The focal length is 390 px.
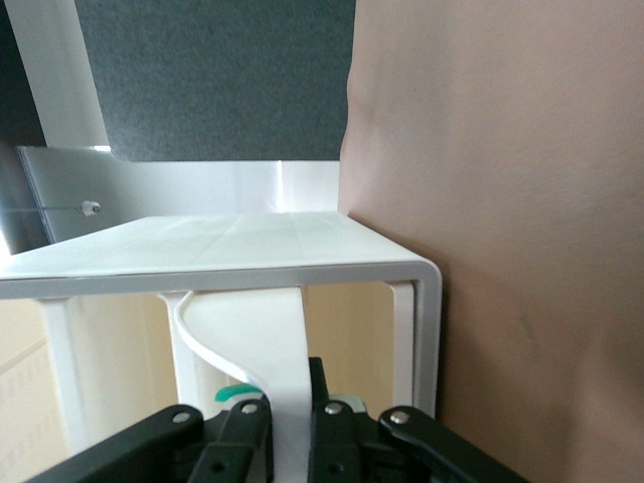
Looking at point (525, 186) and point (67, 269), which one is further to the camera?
point (67, 269)

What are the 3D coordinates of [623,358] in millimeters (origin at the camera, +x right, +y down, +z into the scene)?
(88, 33, 115)

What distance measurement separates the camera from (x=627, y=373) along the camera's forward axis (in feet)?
0.373

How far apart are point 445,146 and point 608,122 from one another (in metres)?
0.124

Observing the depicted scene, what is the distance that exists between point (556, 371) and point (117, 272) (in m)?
0.214

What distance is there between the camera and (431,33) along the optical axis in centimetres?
25.7

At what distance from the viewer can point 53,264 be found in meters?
0.239

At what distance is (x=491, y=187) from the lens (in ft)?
0.613

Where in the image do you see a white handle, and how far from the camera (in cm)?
(265, 352), 14.9 cm

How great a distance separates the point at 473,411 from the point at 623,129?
0.509 ft

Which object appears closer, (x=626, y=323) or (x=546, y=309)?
(x=626, y=323)

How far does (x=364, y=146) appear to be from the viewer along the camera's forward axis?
18.14 inches

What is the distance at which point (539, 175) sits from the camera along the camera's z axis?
15.1cm

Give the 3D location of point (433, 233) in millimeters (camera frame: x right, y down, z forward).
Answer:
(72, -8, 260)

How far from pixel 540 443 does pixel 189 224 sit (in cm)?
38.1

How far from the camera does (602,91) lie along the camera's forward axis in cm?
12.1

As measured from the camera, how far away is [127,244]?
31.2 cm

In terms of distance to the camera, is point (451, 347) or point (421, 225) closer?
point (451, 347)
